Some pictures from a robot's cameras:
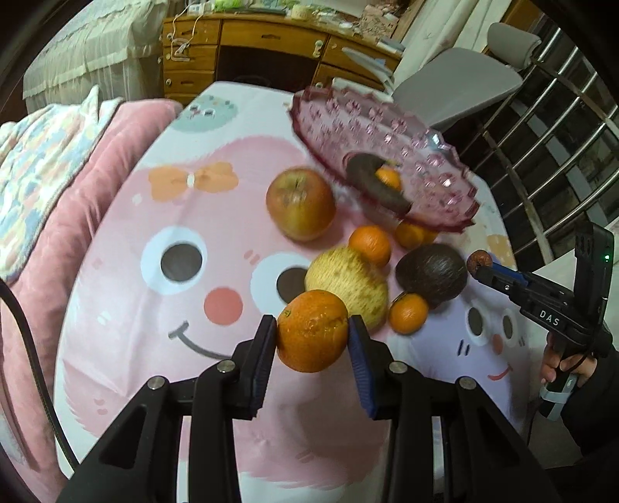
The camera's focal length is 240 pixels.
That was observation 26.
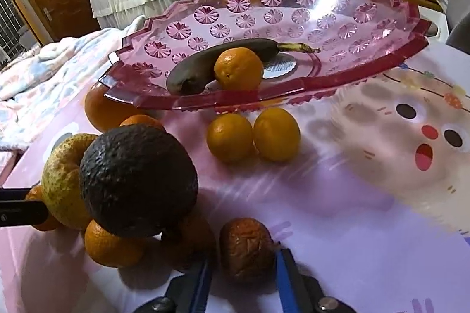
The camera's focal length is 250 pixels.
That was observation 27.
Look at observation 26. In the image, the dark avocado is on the right.
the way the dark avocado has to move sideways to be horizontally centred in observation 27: right.
